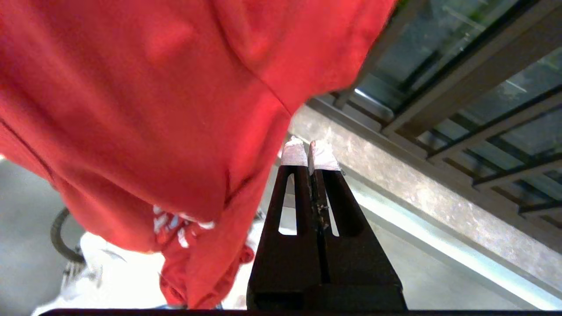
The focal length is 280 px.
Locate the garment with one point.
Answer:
(153,109)

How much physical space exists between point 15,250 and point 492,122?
1187 mm

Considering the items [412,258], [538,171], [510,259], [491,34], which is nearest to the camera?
[491,34]

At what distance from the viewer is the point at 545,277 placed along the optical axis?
28.26 inches

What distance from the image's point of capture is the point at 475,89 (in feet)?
1.643

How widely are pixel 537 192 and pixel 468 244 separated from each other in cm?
21.0

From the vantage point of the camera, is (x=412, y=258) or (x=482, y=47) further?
(x=412, y=258)

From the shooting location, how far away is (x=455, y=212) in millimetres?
722

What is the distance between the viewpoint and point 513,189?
27.85 inches

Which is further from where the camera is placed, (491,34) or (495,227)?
(495,227)

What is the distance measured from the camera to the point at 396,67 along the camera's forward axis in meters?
0.635

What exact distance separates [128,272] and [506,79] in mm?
711

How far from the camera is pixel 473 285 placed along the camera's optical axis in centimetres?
95.8

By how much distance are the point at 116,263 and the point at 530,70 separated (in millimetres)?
743

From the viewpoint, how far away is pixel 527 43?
39.0 centimetres

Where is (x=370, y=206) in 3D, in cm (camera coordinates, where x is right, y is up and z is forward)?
(27.1, -15.3, 89.3)

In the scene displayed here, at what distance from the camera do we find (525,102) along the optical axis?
49.0 cm

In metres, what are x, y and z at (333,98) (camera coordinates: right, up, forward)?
(0.120, 0.146, 0.689)
